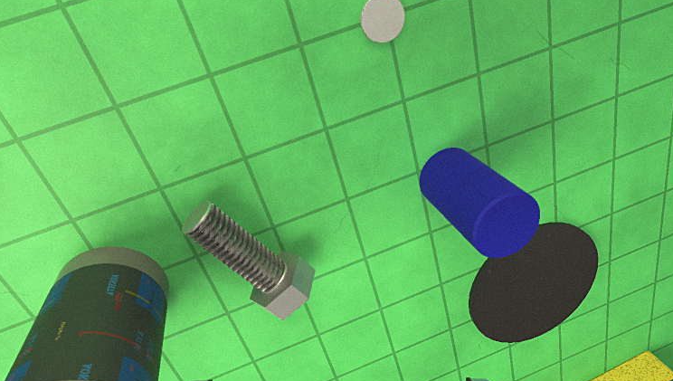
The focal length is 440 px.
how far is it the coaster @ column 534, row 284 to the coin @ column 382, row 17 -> 8 in
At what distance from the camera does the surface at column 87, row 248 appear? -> 9 in
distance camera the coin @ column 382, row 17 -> 8 in
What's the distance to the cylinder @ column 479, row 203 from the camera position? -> 8 in
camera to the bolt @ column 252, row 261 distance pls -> 9 in
